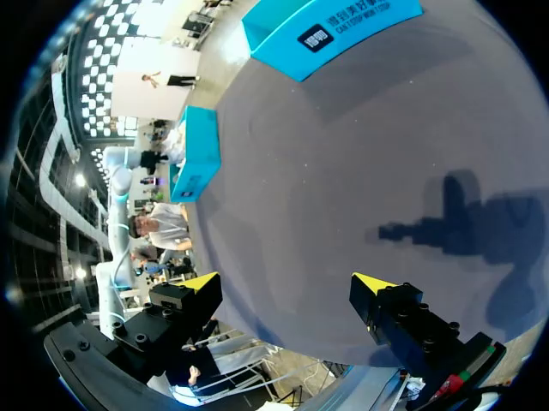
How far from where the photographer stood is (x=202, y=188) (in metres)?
0.744

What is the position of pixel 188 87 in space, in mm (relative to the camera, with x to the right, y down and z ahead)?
(-3155, -3950, 4152)

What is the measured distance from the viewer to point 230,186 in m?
0.570

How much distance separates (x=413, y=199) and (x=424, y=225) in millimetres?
41

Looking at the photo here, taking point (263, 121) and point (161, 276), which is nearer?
point (263, 121)

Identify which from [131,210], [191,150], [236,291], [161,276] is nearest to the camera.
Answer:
[191,150]

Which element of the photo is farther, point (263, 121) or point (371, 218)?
point (263, 121)

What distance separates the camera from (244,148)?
50.1cm

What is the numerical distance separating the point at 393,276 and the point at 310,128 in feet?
1.022

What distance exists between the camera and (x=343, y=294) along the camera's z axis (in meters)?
0.299

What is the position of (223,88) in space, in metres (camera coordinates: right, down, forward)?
(-1.111, -2.151, 2.506)

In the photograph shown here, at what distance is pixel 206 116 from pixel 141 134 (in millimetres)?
8101

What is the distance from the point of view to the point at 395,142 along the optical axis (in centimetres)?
22.4

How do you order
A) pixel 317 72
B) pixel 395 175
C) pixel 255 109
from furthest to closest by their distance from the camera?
pixel 255 109 → pixel 317 72 → pixel 395 175

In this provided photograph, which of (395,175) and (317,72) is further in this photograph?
(317,72)

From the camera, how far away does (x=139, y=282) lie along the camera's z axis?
4095 millimetres

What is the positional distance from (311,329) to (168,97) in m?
6.843

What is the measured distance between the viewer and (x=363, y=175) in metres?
0.267

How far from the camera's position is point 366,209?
26.8 centimetres

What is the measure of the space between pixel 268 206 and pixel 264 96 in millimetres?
312

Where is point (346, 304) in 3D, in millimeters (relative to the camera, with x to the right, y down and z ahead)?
(113, 176, 292)

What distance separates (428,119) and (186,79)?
6244 mm

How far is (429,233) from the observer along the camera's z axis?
19.6 centimetres
